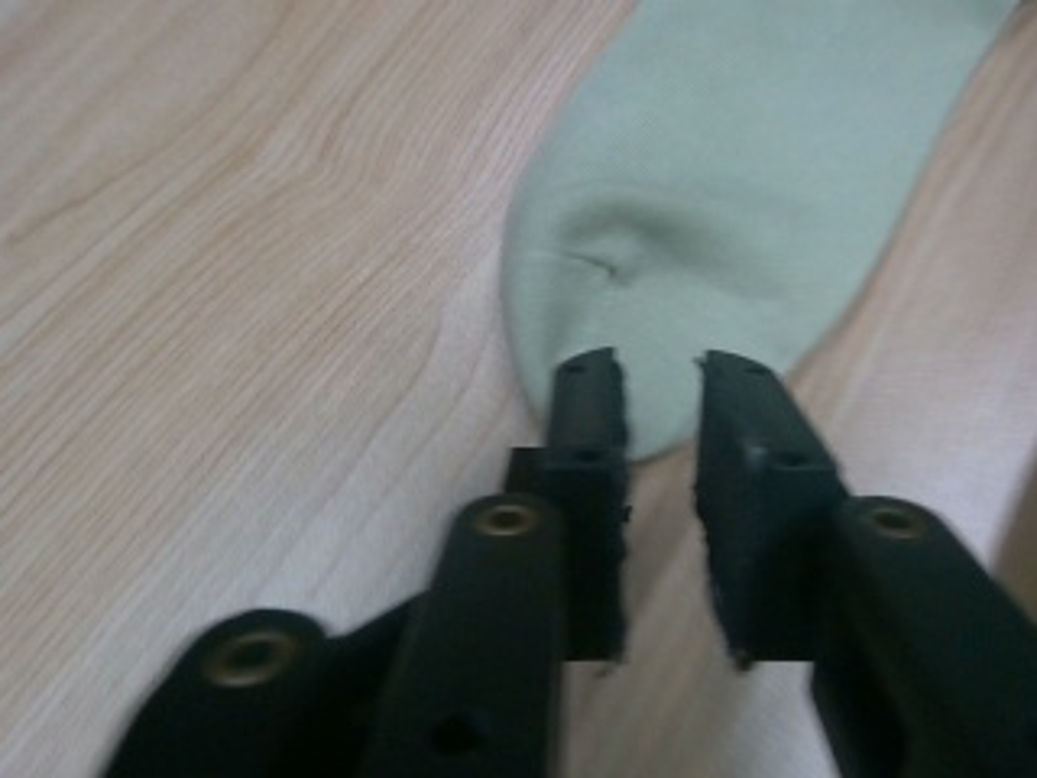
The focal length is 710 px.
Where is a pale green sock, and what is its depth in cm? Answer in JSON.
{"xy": [727, 163], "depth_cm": 14.6}
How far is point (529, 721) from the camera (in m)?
0.051
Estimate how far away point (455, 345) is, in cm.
14.3
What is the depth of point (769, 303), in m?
0.130
